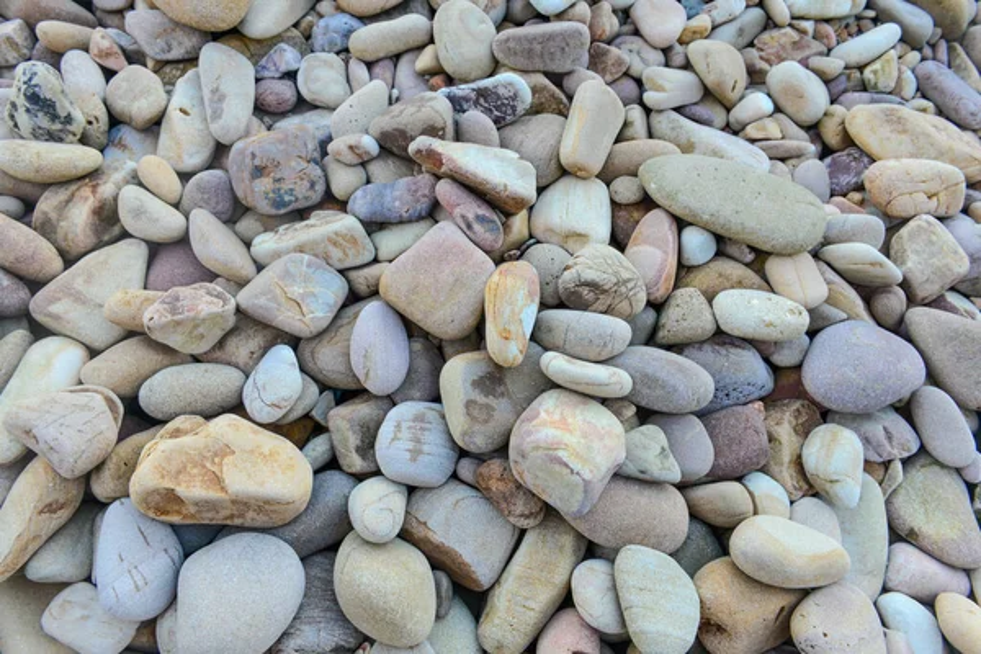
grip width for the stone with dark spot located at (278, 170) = 2 inches
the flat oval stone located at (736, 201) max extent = 5 inches
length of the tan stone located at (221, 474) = 4 inches
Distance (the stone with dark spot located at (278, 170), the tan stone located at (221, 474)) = 8 inches
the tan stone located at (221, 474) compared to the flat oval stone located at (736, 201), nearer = the tan stone
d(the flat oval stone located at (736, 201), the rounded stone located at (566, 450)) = 8 inches
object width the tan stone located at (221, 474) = 2 inches
